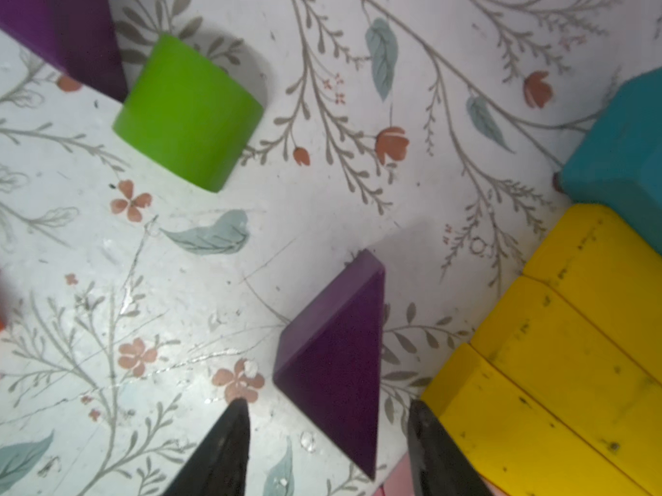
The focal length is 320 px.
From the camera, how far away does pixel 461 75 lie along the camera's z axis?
4.26 inches

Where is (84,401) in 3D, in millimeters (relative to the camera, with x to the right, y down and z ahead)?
(-86, 50, 114)

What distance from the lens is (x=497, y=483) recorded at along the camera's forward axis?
0.11 meters

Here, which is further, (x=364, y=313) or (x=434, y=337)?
(x=434, y=337)

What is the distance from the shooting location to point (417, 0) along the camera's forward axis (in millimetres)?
104

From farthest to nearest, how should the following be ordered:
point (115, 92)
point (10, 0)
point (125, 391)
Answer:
1. point (125, 391)
2. point (115, 92)
3. point (10, 0)

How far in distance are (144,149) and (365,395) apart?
0.307 ft

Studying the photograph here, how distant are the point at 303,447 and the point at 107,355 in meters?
0.08

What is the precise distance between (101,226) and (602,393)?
6.87 inches

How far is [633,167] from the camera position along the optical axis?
0.09m

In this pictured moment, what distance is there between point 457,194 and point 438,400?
0.07 metres

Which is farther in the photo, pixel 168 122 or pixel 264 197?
pixel 264 197

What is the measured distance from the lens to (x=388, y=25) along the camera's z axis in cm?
10.4

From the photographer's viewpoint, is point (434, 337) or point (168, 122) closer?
point (168, 122)

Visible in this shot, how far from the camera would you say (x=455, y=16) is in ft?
0.35

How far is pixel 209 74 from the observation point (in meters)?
0.09

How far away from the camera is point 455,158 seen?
11.2 cm

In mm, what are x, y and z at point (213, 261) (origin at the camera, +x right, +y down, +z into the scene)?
(-40, 4, 110)

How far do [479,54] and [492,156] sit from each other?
0.03m

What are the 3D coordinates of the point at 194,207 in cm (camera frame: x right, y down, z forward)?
(-4.6, -1.3, 10.7)

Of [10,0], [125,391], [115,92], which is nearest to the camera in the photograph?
[10,0]

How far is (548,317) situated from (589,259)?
0.070 ft

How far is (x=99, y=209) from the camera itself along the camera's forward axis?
10.5cm
